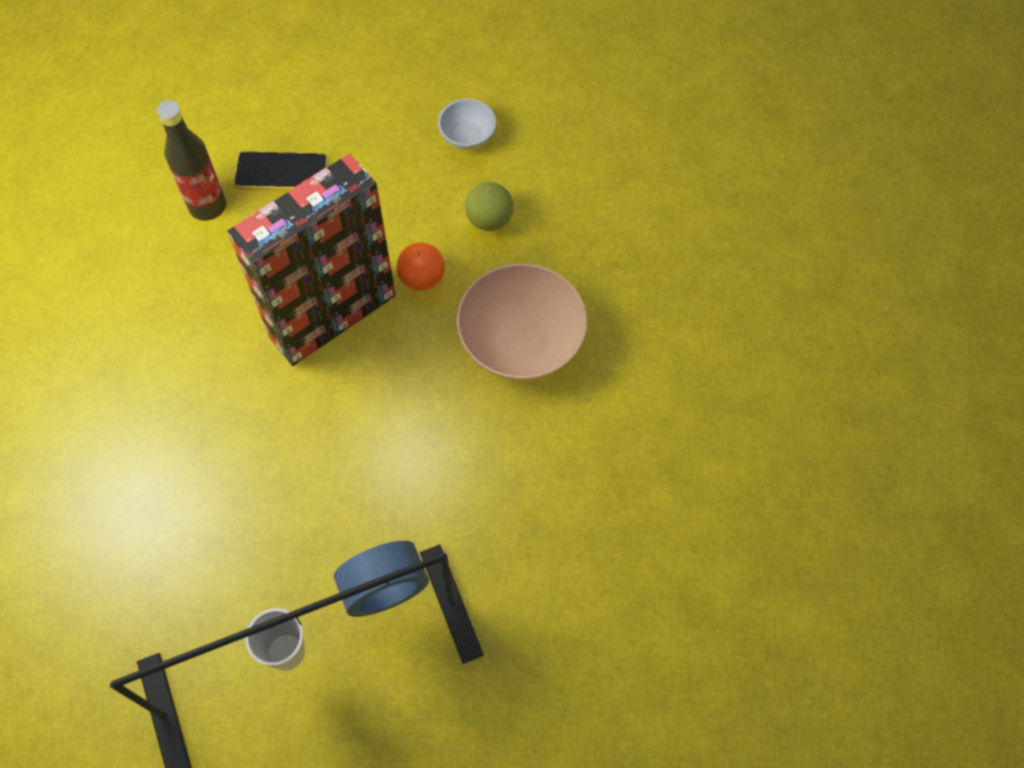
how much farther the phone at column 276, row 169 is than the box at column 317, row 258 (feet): 1.0
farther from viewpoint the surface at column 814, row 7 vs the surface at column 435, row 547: surface at column 814, row 7
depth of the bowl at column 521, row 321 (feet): 5.6
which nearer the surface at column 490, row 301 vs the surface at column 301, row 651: surface at column 301, row 651
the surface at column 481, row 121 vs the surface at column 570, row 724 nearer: surface at column 570, row 724
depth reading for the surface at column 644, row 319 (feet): 5.6
